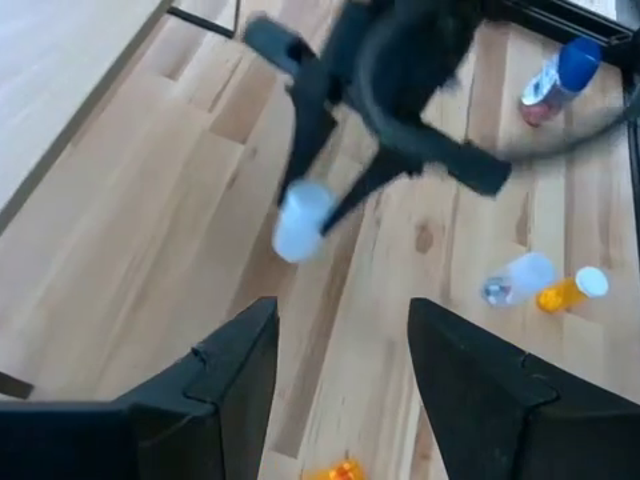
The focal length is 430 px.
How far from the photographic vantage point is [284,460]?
1.044 feet

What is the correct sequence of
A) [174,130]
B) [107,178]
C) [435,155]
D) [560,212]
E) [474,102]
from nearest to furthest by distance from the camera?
[435,155], [107,178], [174,130], [560,212], [474,102]

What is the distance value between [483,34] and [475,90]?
11.7cm

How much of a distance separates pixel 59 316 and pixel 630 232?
59.2cm

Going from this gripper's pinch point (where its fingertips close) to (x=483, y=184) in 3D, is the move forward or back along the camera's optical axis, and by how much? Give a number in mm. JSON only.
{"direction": "forward", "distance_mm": 165}

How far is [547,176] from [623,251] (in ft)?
0.384

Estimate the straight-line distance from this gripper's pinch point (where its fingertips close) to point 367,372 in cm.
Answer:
26.9

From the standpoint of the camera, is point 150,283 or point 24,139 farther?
point 150,283

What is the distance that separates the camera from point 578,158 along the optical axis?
21.27 inches

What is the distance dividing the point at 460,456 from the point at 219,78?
1.486 ft

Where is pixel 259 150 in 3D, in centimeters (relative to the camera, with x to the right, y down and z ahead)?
(-6.1, -9.0, 43.0)

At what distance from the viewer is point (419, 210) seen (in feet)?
1.461

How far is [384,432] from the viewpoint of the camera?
0.344m

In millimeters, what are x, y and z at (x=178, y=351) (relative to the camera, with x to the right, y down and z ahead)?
(-110, 86, 332)

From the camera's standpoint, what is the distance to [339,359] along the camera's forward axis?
360mm

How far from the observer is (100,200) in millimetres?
367

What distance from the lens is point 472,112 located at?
0.530 metres

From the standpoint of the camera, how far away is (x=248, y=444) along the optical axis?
7.2 centimetres

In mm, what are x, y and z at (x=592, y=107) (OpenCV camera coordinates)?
(372, -181, 592)

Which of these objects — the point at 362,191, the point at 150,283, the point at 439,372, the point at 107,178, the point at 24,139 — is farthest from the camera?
the point at 107,178

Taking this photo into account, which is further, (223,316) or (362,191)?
(223,316)

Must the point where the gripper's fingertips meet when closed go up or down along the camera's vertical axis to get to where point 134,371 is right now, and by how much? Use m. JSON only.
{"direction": "down", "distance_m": 0.078}

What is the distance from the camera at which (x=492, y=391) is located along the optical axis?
69 mm

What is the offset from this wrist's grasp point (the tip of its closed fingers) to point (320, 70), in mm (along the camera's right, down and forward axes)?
(-8, -128, 166)

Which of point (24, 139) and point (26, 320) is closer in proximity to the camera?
point (24, 139)

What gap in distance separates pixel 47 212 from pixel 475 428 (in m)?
0.379

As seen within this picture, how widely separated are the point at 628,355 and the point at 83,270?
20.18 inches
